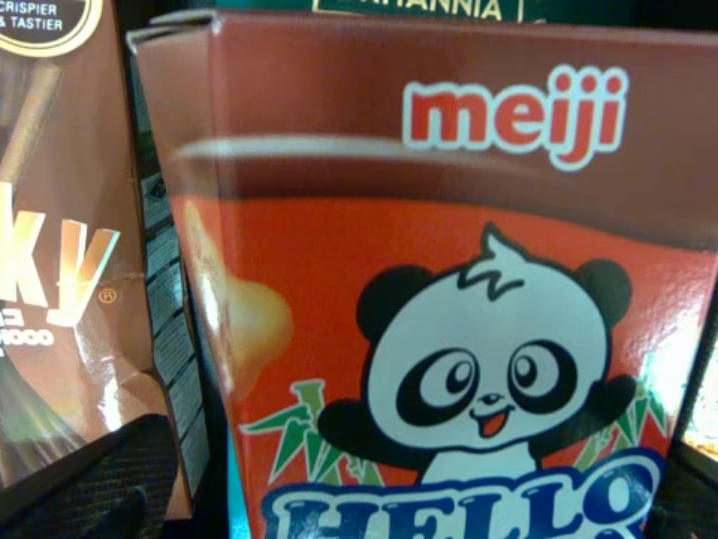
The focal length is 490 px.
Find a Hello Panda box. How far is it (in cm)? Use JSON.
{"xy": [455, 184], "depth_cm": 4.9}
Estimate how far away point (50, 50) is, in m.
0.089
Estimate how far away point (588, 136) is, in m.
0.049
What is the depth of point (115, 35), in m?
0.091
